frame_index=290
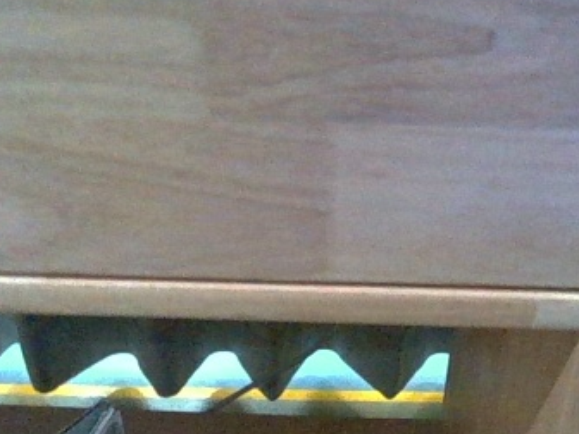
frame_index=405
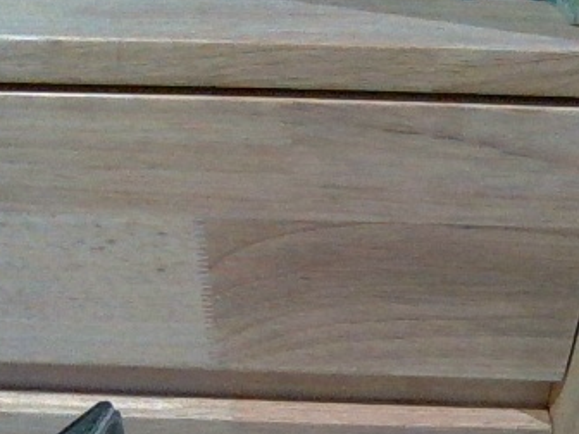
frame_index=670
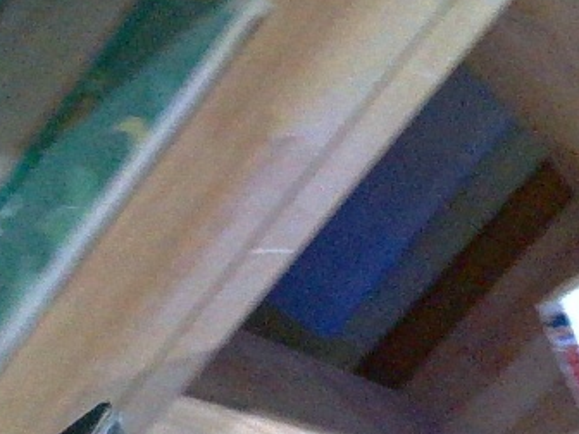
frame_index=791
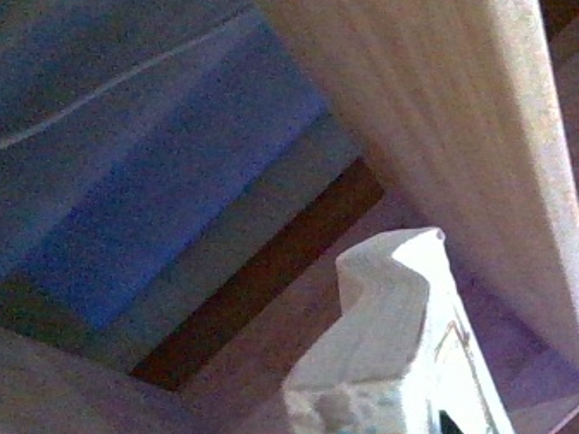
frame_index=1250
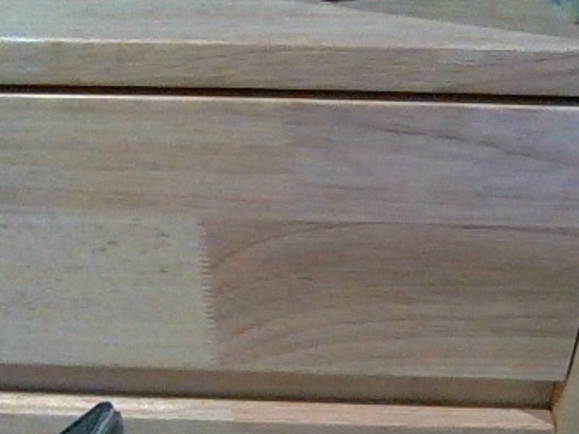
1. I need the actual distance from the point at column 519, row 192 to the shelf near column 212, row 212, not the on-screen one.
129mm
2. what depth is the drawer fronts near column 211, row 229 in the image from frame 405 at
The depth is 301mm.
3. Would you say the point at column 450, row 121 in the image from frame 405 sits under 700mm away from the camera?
Yes
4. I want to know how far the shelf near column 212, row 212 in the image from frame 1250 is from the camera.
Roughly 298mm.
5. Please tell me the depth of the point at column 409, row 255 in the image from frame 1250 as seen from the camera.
About 299mm.
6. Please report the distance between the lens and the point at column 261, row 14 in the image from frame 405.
Somewhere near 317mm.
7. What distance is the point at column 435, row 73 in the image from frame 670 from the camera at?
Roughly 201mm from the viewpoint.
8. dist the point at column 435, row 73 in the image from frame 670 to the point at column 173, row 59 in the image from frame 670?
~87mm
